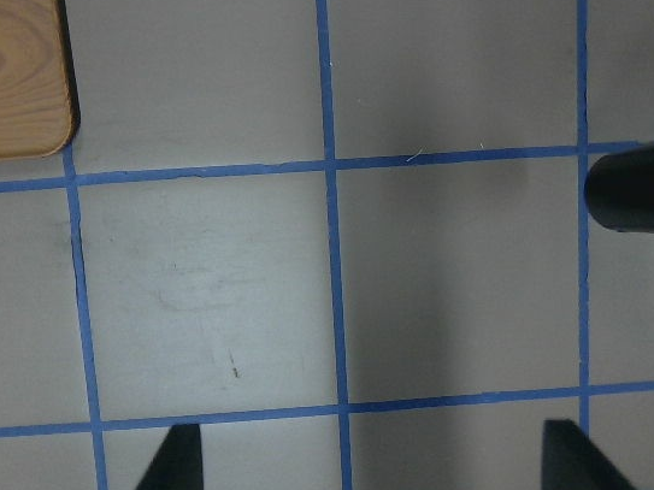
### Need the closer of the surface at (561, 305) and the surface at (186, 429) to the camera.
the surface at (186, 429)

### So is the surface at (216, 48) further from the camera than 1000 millimetres, would you say? Answer yes or no.
no

### Give an estimate of the distance between the surface at (194, 421) and the surface at (561, 305). Measure in millimetres. Roughly is fine.
377 millimetres

### Checking: how far is the surface at (115, 248) from my camera right now, in millimetres? Roughly is fine.
525 millimetres

### Range to the surface at (194, 421), in millimetres? Roughly is fine.
549 millimetres

